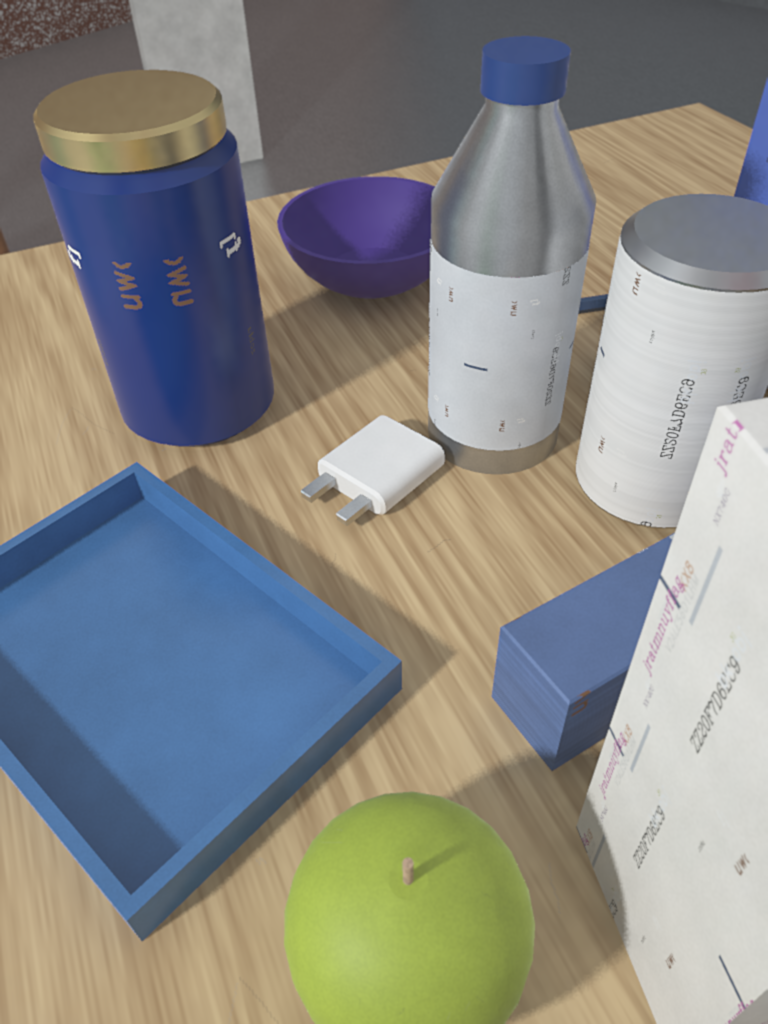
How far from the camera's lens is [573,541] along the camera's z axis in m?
0.350

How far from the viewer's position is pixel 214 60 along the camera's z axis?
211.8 cm

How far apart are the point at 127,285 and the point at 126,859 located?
215 mm

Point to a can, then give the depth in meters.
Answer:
(674, 350), 0.288 meters

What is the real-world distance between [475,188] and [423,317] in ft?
0.585

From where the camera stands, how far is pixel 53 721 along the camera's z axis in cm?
29.2

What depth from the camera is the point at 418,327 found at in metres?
0.467

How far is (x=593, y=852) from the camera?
0.251m

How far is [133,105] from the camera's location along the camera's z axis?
0.311 m

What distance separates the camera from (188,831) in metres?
0.263

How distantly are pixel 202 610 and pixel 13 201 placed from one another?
7.392ft

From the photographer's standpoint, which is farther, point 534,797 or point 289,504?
point 289,504

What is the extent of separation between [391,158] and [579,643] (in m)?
2.309

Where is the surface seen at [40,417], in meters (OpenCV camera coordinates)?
(-0.176, -0.048, 0.419)

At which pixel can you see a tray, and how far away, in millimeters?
(166, 688), 301 millimeters

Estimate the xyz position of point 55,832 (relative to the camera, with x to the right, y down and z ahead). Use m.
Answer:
(-0.100, 0.097, 0.248)

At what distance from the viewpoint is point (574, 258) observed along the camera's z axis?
31.2 cm

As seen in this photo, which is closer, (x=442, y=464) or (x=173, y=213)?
(x=173, y=213)

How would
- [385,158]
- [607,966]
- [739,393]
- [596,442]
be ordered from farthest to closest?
1. [385,158]
2. [596,442]
3. [739,393]
4. [607,966]
